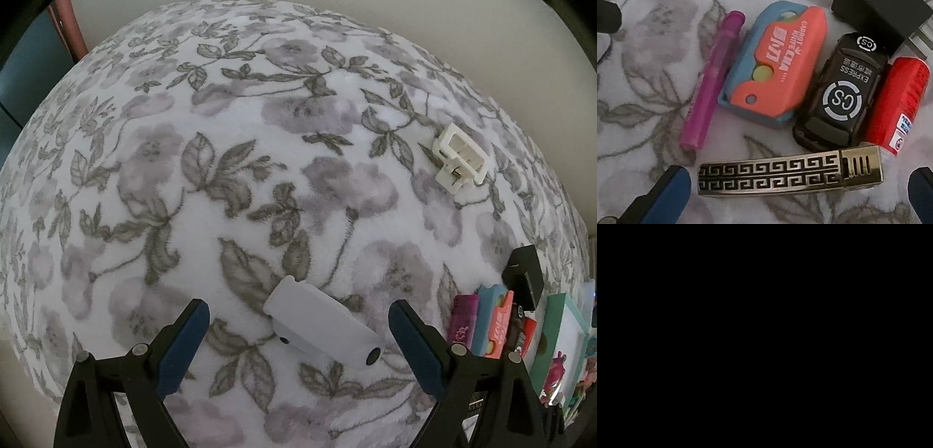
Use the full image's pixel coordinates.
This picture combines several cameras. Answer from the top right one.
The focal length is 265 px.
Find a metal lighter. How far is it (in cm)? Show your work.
Pixel: (787, 176)
Opposite edges: (787, 156), (791, 193)
Apparent size = √((791 − 787)² + (193 − 156)²) = 37 px
Actual size ≈ 1.5 cm
Depth = focal length × actual size ÷ apparent size = 265 × 1.5 ÷ 37 = 10.7 cm
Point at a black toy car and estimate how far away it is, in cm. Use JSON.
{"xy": [842, 97], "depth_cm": 11.7}
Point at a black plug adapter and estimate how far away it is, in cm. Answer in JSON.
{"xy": [883, 6], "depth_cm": 13.9}
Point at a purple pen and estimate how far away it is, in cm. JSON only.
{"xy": [712, 83], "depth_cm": 13.0}
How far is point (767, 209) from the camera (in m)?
0.12
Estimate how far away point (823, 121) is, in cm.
11.3
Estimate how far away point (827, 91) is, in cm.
11.8
